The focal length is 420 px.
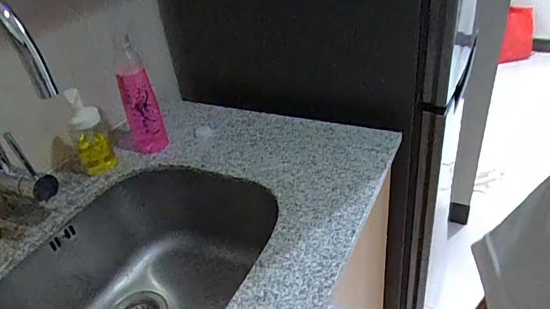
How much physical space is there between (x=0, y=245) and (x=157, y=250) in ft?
0.944

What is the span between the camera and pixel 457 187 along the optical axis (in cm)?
171.5

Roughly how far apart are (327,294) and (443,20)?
454mm

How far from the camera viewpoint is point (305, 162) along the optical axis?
75.8cm

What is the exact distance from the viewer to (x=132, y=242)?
842 millimetres

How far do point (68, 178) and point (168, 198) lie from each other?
7.54 inches

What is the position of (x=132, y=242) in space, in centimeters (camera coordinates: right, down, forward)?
(-28.3, 17.6, 84.2)

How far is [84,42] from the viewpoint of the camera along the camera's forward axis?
799 mm

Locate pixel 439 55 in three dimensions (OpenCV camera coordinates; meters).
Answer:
(0.290, -0.174, 0.744)

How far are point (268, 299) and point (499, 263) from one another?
29.9 centimetres

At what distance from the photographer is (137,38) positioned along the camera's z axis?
109.0 centimetres

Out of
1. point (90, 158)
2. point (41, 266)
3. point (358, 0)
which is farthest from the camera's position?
point (90, 158)

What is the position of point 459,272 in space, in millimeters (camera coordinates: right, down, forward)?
(822, 523, 1880)

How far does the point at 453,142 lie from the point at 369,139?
79.0cm

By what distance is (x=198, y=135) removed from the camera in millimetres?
878

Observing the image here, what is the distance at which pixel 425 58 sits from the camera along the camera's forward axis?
0.730 metres

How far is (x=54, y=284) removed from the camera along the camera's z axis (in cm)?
72.4

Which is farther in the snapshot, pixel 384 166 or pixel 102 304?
pixel 102 304

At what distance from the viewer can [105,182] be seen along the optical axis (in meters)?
0.777

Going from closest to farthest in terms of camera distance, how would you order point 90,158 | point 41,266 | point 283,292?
point 283,292, point 41,266, point 90,158

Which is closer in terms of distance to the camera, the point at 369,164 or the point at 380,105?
the point at 369,164

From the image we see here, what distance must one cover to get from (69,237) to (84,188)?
3.47 inches
